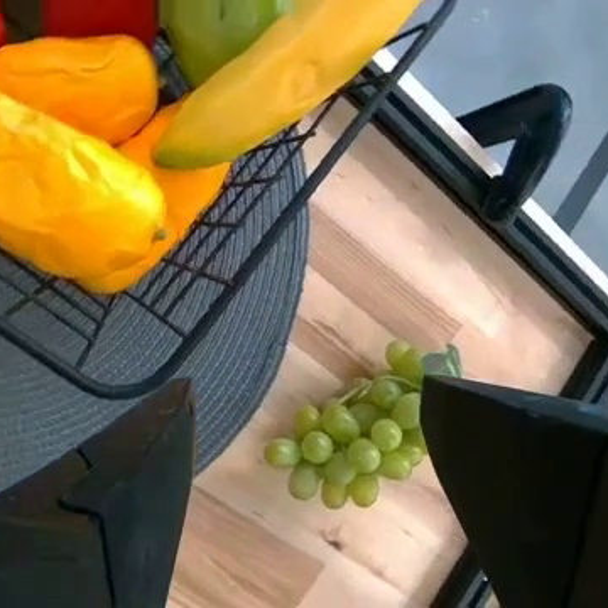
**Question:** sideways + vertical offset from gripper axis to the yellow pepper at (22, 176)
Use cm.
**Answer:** left by 9.9, up by 2.9

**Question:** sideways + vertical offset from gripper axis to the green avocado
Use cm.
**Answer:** left by 3.2, up by 8.7

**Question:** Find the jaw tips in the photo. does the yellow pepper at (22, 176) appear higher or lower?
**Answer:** higher

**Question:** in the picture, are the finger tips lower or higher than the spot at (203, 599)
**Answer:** higher

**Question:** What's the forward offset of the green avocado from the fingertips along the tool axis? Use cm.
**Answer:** 17.9

